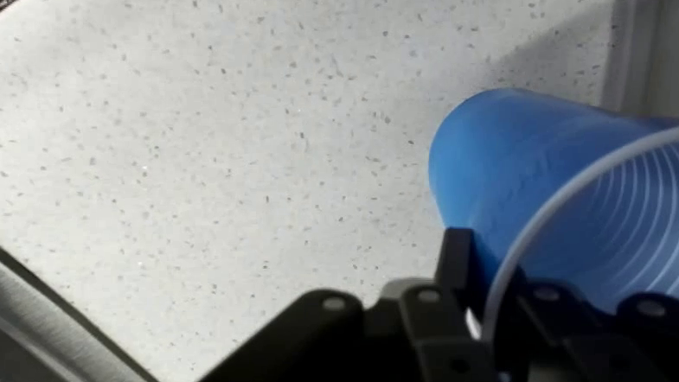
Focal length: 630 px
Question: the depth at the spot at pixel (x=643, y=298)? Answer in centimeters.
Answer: Roughly 12.4 centimeters

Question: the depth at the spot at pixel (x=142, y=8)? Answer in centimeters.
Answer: Roughly 27.2 centimeters

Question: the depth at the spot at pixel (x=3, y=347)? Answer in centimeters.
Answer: Roughly 54.2 centimeters

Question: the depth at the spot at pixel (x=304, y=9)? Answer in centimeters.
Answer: Roughly 27.4 centimeters

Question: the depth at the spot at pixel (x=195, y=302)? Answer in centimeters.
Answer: Roughly 35.6 centimeters

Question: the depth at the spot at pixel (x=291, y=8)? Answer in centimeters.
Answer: Roughly 27.3 centimeters

